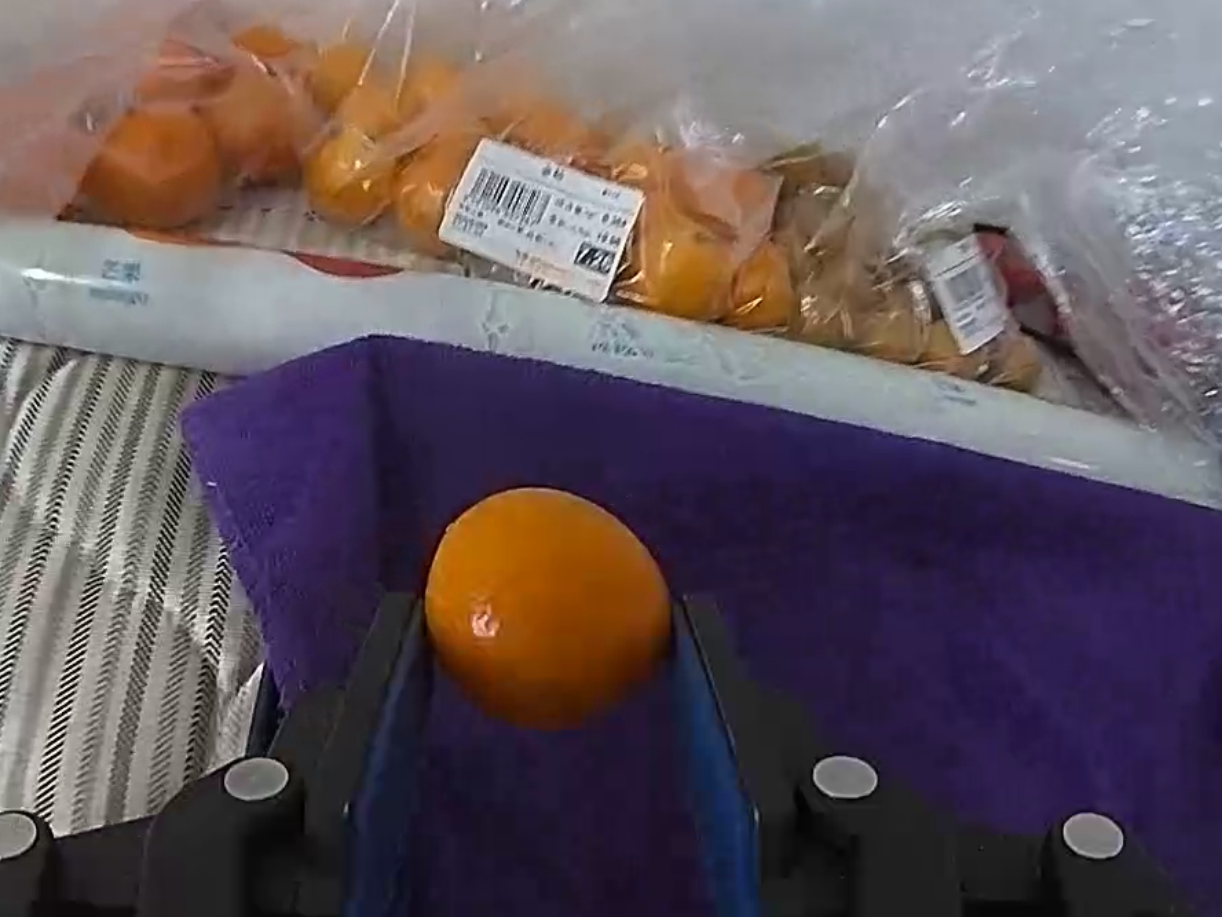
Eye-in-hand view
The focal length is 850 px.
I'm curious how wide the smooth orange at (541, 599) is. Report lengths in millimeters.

31 millimeters.

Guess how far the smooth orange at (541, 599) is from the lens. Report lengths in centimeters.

10.6 centimeters.

